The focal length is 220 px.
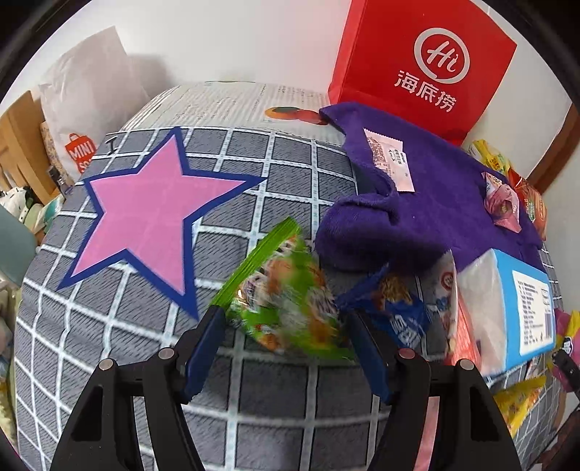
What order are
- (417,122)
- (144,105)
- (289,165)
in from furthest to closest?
(144,105), (417,122), (289,165)

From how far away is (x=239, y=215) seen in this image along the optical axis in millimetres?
156

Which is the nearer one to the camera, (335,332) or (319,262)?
(335,332)

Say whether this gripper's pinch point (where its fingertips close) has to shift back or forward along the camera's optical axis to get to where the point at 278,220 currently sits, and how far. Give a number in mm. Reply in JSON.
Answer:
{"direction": "forward", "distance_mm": 28}

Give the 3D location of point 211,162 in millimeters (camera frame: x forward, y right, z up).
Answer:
(179, -66, 78)

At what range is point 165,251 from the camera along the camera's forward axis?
134mm

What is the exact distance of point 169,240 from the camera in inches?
5.46

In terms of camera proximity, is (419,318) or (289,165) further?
(289,165)

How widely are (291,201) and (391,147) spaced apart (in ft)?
0.415

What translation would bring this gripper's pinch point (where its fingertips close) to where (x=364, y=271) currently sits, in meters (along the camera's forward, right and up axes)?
(0.014, 0.054, 0.021)

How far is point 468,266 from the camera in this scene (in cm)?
13.0

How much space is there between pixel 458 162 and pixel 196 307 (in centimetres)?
36.7

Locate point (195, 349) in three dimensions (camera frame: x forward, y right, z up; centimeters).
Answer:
(7.5, -3.5, -3.8)

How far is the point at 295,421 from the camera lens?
0.315ft

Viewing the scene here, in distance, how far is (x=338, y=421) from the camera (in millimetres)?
98

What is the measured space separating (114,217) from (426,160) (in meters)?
0.347

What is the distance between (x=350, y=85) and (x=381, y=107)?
53mm

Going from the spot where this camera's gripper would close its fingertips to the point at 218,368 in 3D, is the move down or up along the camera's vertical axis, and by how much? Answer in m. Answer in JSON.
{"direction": "down", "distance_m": 0.029}

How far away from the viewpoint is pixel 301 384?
0.107m

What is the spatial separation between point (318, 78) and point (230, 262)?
349 millimetres

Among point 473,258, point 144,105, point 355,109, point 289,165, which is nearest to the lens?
point 473,258

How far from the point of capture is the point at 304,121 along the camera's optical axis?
240 millimetres

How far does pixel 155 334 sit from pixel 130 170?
0.511 feet

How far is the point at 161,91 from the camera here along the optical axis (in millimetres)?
293

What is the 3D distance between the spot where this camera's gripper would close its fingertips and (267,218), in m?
0.065

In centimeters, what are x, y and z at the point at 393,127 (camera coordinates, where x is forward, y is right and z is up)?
(22.5, 13.5, 15.6)

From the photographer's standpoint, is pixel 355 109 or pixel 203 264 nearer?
pixel 203 264
